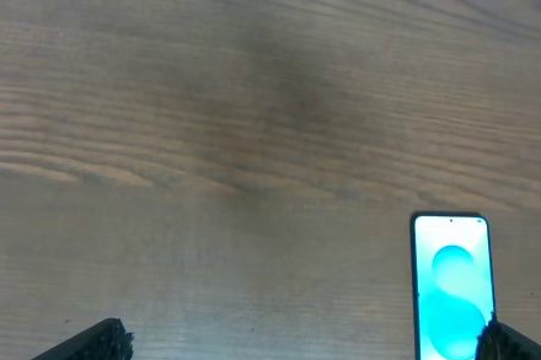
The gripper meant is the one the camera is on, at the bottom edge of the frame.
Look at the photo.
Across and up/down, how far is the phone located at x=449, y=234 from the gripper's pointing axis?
Right: 13.1 cm, down: 11.6 cm.

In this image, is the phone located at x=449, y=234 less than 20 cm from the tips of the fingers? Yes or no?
No.

